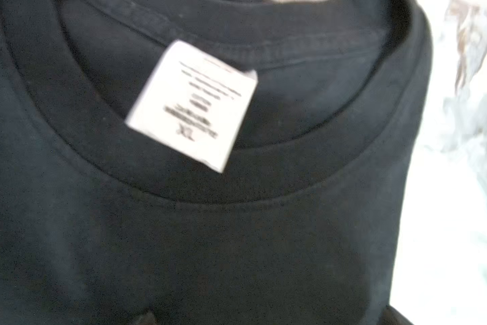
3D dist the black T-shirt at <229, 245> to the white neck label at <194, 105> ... 0.051 meters
